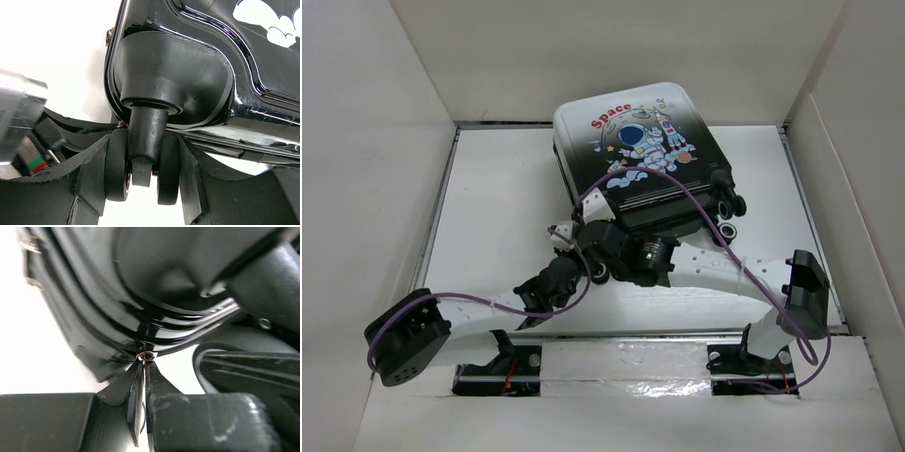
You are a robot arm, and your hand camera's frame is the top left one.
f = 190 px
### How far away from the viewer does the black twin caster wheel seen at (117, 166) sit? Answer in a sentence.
It's 0.122m away.

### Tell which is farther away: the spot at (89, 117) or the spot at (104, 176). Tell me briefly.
Looks like the spot at (89, 117).

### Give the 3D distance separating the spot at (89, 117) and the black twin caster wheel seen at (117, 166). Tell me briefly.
Estimated: 0.219m.

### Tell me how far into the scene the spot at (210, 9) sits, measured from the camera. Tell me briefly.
Roughly 0.134m.

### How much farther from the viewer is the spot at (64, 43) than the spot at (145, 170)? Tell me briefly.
0.202m.

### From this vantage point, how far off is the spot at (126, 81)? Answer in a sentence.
The spot at (126, 81) sits about 0.131m away.

